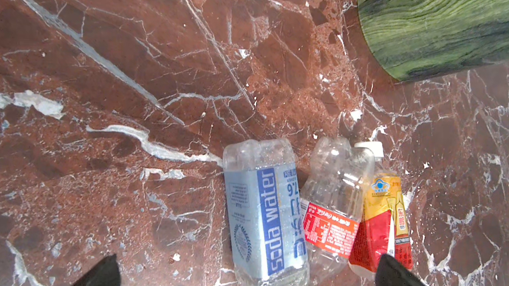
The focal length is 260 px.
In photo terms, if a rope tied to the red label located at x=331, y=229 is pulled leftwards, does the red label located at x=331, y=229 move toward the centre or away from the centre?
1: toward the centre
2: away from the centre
1

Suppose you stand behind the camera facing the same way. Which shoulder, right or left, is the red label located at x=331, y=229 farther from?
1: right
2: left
2

